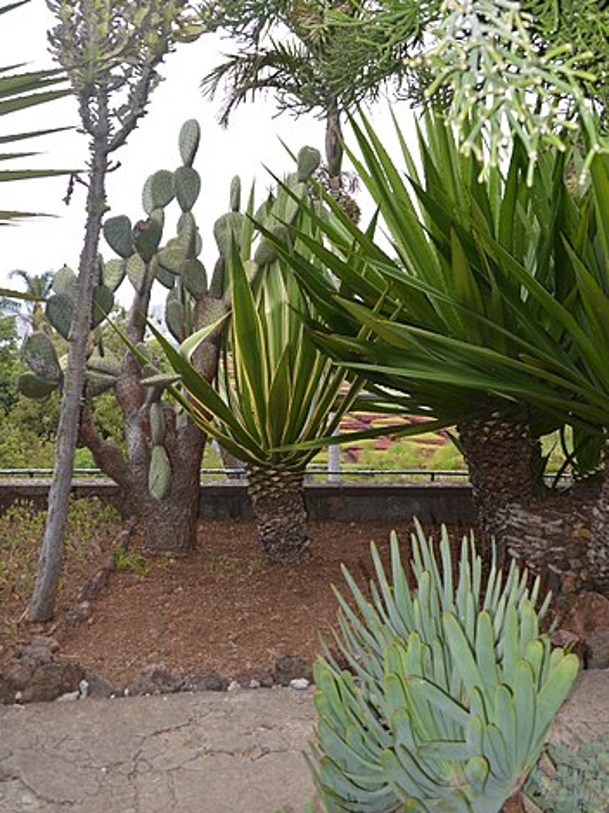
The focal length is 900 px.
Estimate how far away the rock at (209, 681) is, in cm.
379.3
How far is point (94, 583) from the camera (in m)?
4.93
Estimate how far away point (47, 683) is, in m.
3.75
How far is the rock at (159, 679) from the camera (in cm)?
378.5
